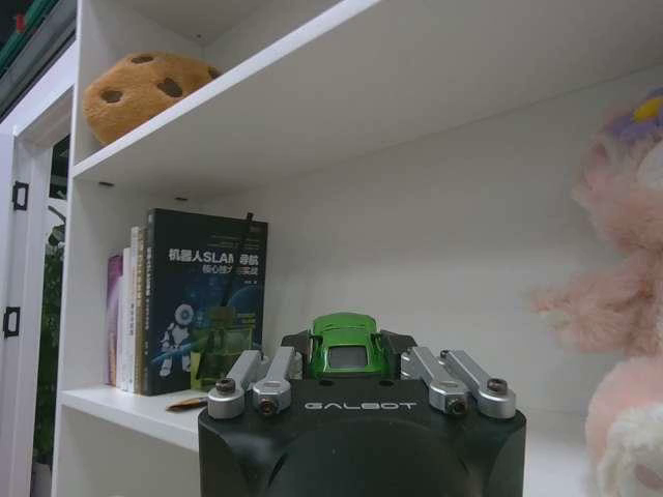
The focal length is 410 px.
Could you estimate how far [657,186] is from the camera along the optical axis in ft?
0.883

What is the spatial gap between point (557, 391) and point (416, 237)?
0.236 metres

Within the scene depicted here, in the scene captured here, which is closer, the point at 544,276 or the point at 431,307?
the point at 544,276

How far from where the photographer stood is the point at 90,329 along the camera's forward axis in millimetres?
666

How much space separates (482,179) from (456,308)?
15.8 centimetres

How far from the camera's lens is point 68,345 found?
0.643 m

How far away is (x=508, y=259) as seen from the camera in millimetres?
454

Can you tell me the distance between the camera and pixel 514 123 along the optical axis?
46.2cm

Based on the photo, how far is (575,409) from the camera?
403mm

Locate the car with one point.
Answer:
(346, 345)

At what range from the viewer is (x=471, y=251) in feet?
1.592

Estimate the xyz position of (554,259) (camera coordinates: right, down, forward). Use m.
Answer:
(0.239, 0.007, 0.420)

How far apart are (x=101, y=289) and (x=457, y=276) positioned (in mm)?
575

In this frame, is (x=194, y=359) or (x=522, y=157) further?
(x=194, y=359)

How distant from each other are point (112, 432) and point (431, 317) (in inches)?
21.93

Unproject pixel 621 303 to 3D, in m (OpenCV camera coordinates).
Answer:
(0.208, 0.036, 0.282)

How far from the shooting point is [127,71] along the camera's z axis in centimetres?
59.7

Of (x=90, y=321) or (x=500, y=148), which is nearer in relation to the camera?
(x=500, y=148)
